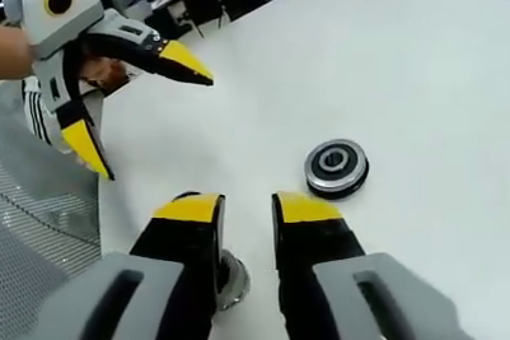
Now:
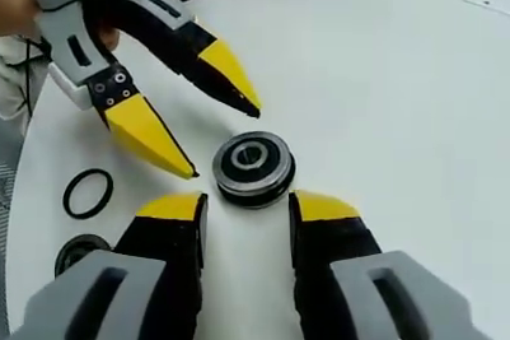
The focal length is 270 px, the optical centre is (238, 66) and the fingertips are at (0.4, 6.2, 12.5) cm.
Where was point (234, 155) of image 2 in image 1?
[322, 160]
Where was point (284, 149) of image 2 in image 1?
[360, 153]
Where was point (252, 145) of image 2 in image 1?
[335, 151]
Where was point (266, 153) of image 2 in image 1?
[346, 157]
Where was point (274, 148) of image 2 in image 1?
[352, 152]
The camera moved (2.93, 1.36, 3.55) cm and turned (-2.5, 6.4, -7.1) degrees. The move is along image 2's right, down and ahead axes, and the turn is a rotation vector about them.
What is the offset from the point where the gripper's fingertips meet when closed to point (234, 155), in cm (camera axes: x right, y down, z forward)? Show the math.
Same point in image 1: (322, 160)
Lens distortion: too large to triangulate
Depth ~ 13.6 cm
Right of the camera ~ -0.2 cm
Down from the camera ~ 4.7 cm
From the fingertips = (right, down, depth) - fingertips = (-0.2, 4.7, 13.6) - (0.4, 6.2, 12.5) = (-0.6, -1.5, 1.1) cm
Would the fingertips close on that exact spot? maybe
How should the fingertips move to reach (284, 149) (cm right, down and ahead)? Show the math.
Same point in image 1: (360, 153)
Lens distortion: too large to triangulate
Depth ~ 13.5 cm
Right of the camera ~ 2.4 cm
Down from the camera ~ 4.3 cm
From the fingertips = (right, down, depth) - fingertips = (2.4, 4.3, 13.5) - (0.4, 6.2, 12.5) = (2.0, -1.9, 1.0) cm
Would the fingertips close on that exact spot? no
